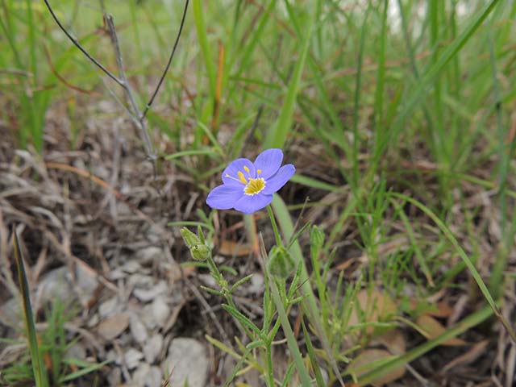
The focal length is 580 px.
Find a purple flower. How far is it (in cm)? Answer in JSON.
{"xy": [251, 182], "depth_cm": 15.9}
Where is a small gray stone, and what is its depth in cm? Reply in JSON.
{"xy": [150, 292], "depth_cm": 20.4}
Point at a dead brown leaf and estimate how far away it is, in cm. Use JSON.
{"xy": [436, 330], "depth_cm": 18.7}
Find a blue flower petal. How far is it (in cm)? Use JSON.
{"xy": [252, 202], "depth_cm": 14.3}
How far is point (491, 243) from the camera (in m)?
0.218
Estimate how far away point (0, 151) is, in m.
0.237
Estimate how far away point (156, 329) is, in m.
0.193
